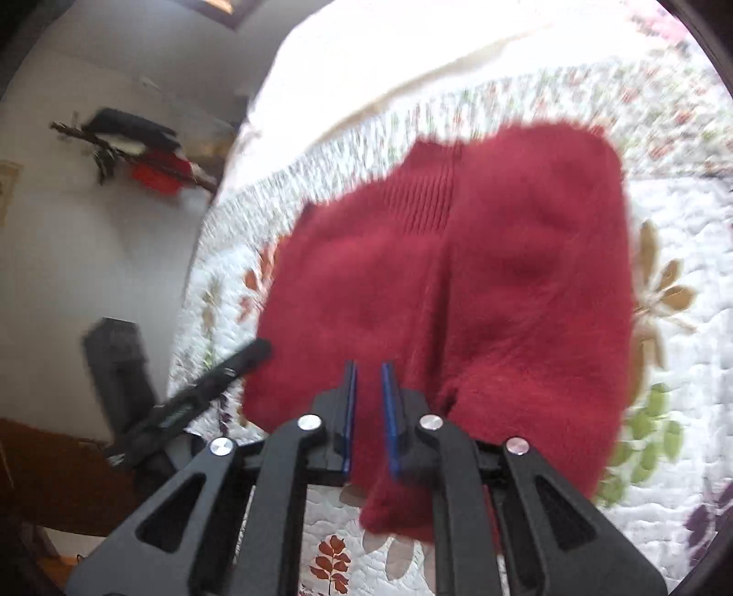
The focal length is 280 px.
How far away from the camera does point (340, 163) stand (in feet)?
1.19

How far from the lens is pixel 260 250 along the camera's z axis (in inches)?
16.48

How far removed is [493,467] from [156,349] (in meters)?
2.35

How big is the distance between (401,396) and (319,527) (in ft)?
0.86

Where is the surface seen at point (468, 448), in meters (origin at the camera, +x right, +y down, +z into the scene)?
(0.027, 0.040, 0.065)

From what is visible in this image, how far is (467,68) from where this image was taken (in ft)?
0.82

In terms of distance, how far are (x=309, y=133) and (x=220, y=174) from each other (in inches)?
75.88

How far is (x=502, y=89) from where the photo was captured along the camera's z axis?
0.707 ft

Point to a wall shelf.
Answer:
(137, 151)

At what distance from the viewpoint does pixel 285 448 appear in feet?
0.22

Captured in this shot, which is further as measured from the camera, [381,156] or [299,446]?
[381,156]

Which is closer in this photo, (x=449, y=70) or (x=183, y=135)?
(x=449, y=70)

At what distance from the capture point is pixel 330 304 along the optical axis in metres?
0.28

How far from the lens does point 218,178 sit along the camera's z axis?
6.186 feet

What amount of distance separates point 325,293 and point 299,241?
0.304 feet

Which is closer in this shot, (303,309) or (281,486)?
(281,486)

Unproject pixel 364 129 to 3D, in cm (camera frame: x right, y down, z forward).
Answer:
(-0.4, -24.2, 34.4)

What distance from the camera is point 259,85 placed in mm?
1561
